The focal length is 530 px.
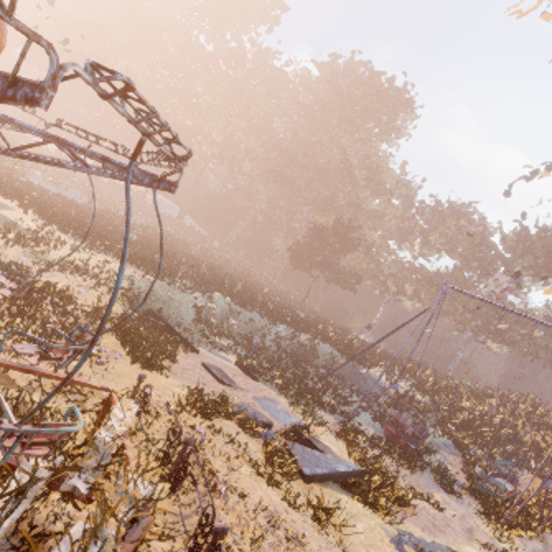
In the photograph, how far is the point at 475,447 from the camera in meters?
25.9

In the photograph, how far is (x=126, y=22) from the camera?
55.6 metres

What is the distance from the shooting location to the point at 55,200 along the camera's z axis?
29.6 metres

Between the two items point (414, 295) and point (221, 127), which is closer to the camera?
point (414, 295)

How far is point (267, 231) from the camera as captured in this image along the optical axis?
68.2m

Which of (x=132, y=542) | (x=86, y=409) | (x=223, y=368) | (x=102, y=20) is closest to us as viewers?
(x=132, y=542)

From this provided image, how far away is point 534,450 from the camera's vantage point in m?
29.3

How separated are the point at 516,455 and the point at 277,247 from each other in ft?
146

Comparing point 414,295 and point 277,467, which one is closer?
point 277,467

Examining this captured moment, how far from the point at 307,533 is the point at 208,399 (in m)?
3.83

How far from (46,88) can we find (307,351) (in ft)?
82.8

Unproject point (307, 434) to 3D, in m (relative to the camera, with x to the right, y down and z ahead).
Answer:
(0.71, 4.05, 13.78)

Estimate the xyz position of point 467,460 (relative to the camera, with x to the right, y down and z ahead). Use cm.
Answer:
(752, 741, 2237)

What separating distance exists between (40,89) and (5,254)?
1471cm

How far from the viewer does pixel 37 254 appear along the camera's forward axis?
636 inches

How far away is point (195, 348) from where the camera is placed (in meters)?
17.1

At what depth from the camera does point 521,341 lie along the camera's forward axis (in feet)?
173

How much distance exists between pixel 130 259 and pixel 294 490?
13748 mm

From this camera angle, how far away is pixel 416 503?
14.0 metres

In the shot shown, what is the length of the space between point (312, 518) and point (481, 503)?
973 centimetres

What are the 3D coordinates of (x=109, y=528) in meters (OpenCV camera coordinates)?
(-1.49, 2.22, 4.56)

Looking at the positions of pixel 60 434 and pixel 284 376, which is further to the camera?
pixel 284 376

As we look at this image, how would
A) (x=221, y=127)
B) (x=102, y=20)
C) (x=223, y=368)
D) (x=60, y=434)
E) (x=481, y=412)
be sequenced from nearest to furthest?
(x=60, y=434) < (x=223, y=368) < (x=481, y=412) < (x=102, y=20) < (x=221, y=127)
